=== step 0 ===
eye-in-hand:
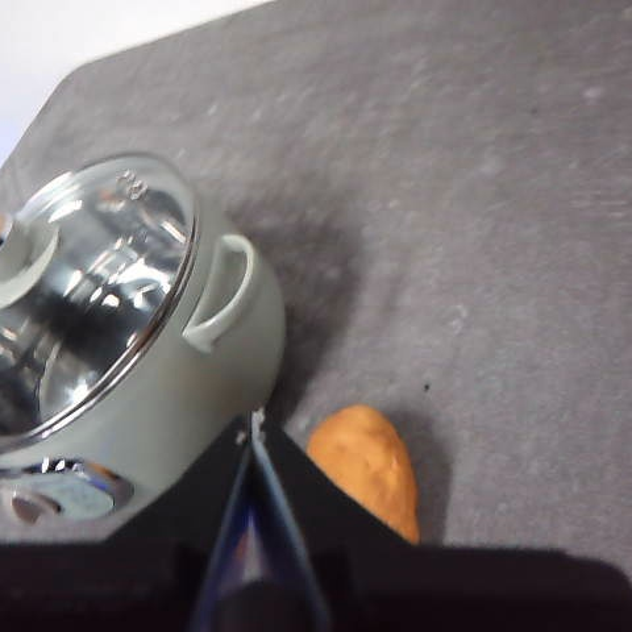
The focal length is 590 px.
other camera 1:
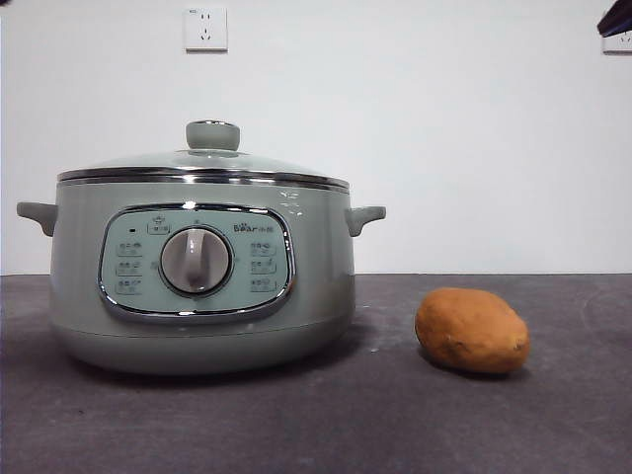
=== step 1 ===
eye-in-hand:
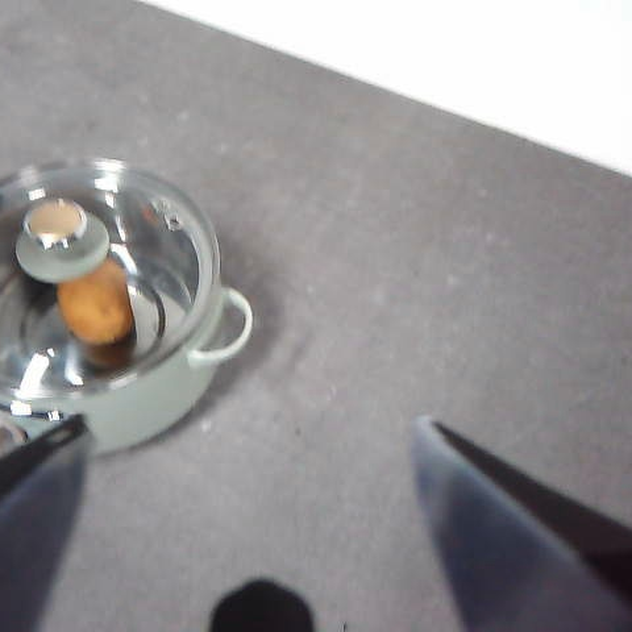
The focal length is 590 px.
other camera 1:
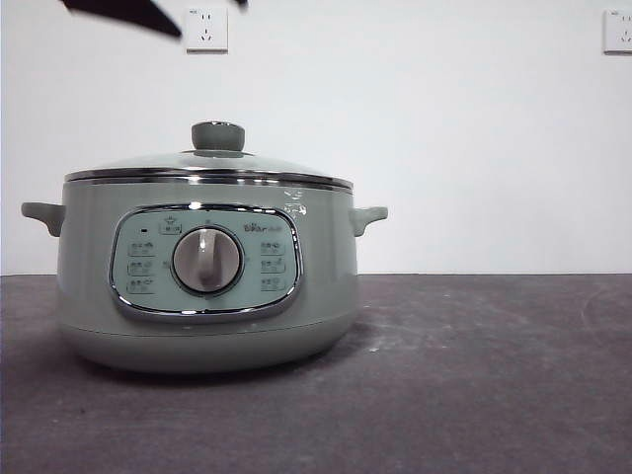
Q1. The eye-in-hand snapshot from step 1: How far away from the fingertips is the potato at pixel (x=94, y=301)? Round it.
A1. 40 centimeters.

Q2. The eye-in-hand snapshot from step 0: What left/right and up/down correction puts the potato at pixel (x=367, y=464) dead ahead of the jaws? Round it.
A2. Right 6 centimeters; down 12 centimeters.

